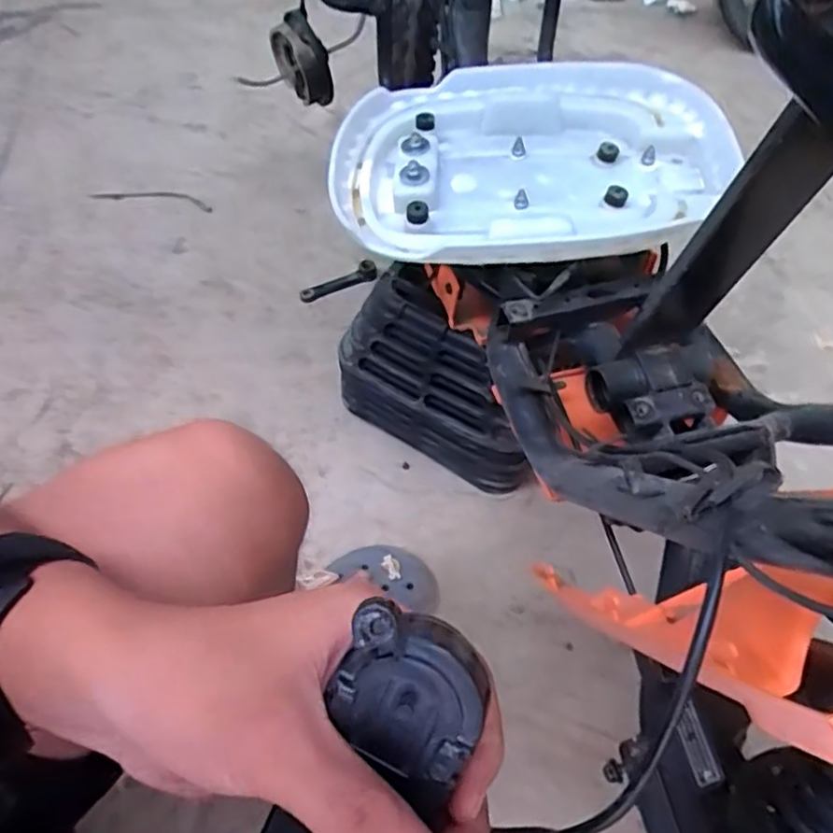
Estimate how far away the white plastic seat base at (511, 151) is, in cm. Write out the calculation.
Opposite edges: (327, 172), (743, 153)
Real size ≈ 39.2 cm
Apparent size = sqrt((743 - 327)^2 + (172 - 153)^2) = 416 px
Focal length ≈ 660 px
Distance = focal length * real size / apparent size = 660 * 39.2 / 416 = 62.2 cm
